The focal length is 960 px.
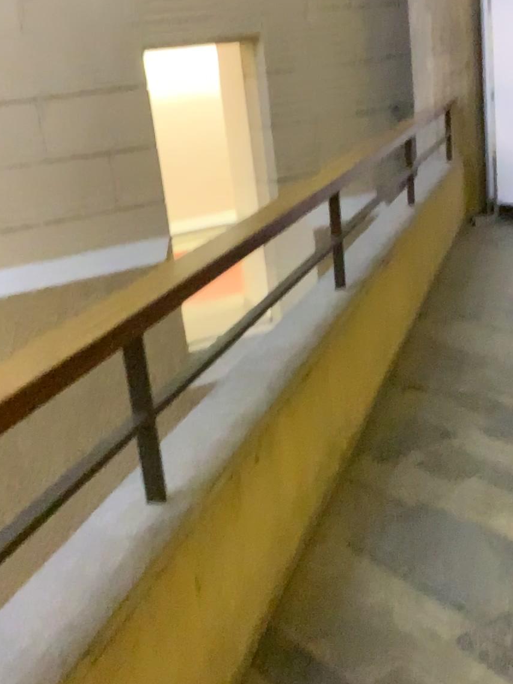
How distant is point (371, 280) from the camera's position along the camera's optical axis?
394cm

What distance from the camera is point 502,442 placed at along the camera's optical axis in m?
3.34

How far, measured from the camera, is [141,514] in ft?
6.63

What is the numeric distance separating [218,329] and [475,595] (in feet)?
3.75

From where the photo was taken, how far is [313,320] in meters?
3.32

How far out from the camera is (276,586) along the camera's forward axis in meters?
2.53

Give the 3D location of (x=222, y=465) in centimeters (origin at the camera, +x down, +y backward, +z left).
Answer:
(28, -221, 8)

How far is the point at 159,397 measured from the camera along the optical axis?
2.26 m

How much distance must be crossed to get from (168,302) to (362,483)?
136 centimetres

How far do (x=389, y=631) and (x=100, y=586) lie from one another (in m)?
0.88

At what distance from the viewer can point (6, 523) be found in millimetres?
1531

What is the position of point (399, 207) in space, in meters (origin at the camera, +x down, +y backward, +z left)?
(-0.65, -4.68, -0.69)

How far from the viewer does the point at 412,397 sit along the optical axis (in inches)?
152

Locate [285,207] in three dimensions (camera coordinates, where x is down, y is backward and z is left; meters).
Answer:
(-0.41, -2.98, -0.09)

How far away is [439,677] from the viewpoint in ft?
6.98
